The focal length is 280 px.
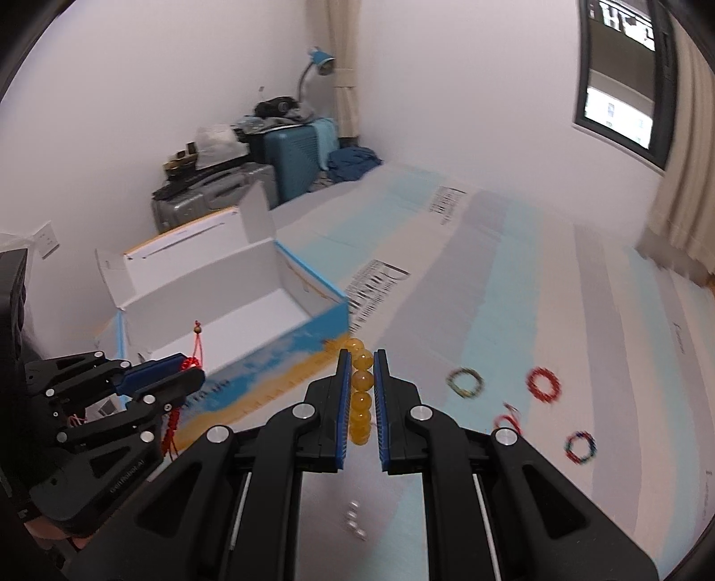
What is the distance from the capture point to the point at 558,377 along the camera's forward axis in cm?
41.6

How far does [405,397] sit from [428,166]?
124.8 cm

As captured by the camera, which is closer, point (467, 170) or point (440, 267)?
point (440, 267)

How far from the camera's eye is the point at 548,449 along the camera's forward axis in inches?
12.02

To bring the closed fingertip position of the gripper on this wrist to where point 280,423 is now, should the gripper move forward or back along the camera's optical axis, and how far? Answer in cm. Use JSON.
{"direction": "back", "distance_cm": 5.7}

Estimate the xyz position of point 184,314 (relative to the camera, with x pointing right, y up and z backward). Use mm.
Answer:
(-342, -43, -441)

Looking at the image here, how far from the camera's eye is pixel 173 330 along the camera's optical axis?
0.435 m

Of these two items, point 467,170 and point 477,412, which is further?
point 467,170

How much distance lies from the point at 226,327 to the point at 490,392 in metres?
0.491

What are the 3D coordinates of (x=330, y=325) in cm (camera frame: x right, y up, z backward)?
(-4.8, -4.7, -38.1)

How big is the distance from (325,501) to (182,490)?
1.001 ft

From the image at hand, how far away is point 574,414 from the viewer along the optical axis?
1.137ft

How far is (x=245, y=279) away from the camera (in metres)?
0.505

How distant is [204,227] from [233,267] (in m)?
0.249

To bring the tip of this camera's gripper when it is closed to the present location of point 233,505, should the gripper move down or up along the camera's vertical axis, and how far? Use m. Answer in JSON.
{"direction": "down", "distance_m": 0.022}

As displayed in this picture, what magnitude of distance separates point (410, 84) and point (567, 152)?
0.729m

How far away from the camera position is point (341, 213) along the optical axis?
888 mm

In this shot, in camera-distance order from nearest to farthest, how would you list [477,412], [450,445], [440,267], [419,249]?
[450,445] < [477,412] < [440,267] < [419,249]

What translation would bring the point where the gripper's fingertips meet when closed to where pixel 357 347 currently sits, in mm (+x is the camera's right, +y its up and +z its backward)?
(-5, 11, 5)

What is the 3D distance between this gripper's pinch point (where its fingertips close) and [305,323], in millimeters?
229

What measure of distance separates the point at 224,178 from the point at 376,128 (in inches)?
29.70

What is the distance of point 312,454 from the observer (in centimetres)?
6.4

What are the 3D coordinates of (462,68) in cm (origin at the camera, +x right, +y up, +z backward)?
(40.5, 92.5, -81.1)

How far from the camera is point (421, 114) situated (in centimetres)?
101.9

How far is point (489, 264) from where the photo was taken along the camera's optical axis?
69.8cm

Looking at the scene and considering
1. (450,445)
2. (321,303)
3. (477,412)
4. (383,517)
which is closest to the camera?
(450,445)

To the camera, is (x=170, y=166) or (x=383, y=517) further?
(x=170, y=166)
